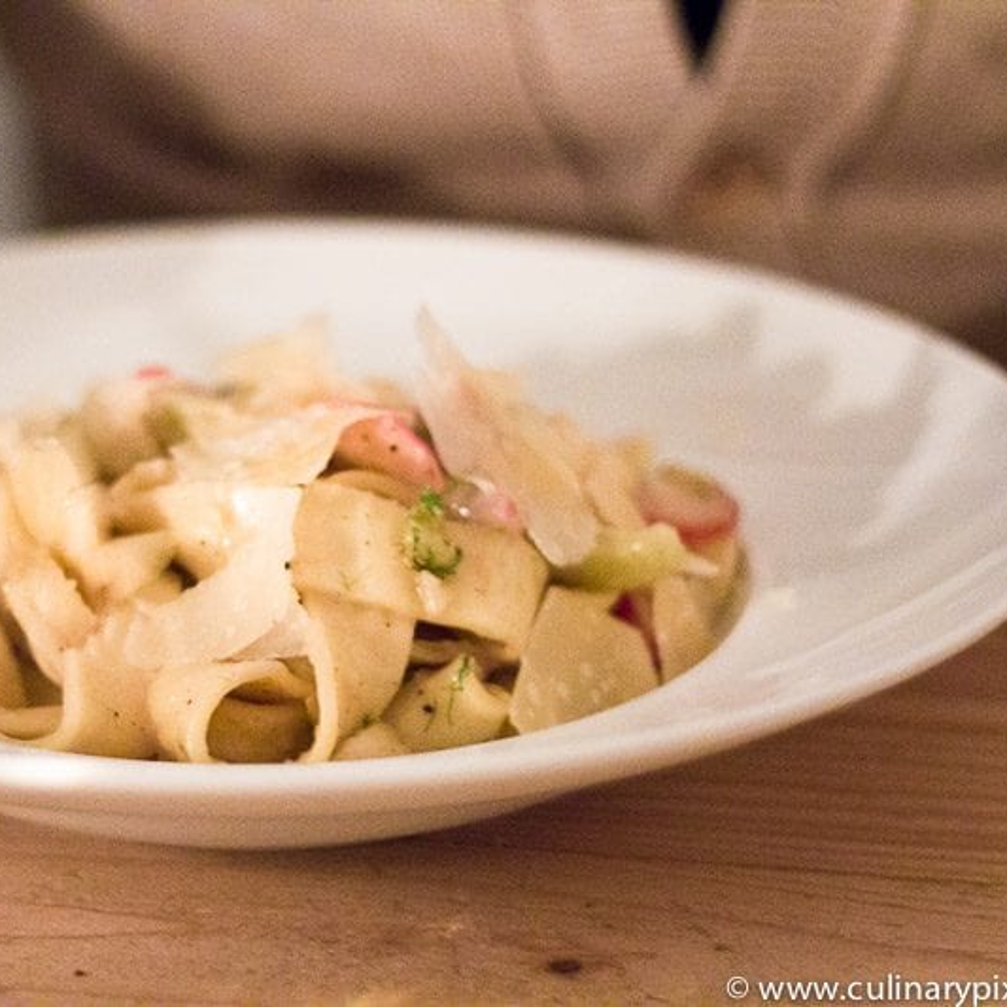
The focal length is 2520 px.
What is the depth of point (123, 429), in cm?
48.9
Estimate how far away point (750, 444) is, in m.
0.536
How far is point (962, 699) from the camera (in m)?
0.471
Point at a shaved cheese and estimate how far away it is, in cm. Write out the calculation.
Location: (505, 446)
Edges: (418, 320), (588, 550)
Size in pixels = √((588 − 418)² + (550 − 320)²) = 286 px
Real size ≈ 5.2 cm
Distance from the camera = focal length × real size / size in pixels = 2520 × 5.2 / 286 = 45.8 cm
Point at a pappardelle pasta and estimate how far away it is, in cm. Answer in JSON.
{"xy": [284, 563], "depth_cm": 43.5}
